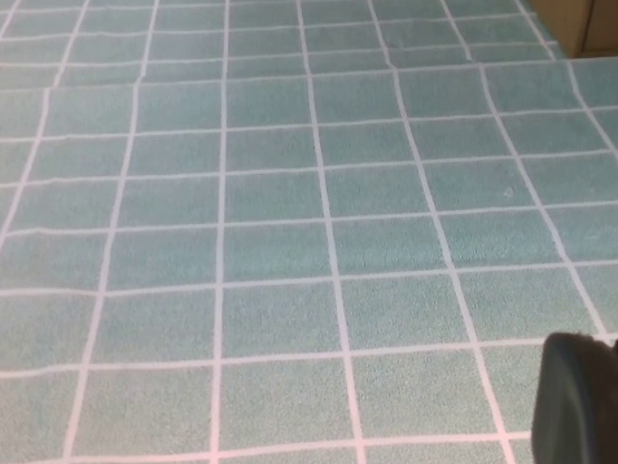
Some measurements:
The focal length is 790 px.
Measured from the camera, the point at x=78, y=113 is 16.3 in away.
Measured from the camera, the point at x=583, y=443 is 3.4 in away.
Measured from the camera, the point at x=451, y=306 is 11.8 in away.
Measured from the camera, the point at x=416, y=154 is 14.8 in away.
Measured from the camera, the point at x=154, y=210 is 13.8 in away.
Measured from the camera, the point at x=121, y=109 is 16.3 in away.
